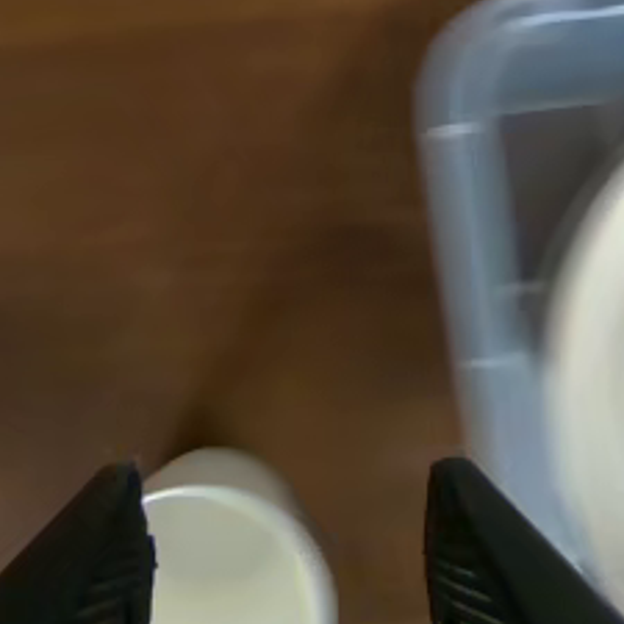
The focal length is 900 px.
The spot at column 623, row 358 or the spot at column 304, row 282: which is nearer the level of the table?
spot at column 304, row 282
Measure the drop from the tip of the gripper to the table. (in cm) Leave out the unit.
25.4
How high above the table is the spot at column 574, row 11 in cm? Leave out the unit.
13.6
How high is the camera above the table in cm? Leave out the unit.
35.0
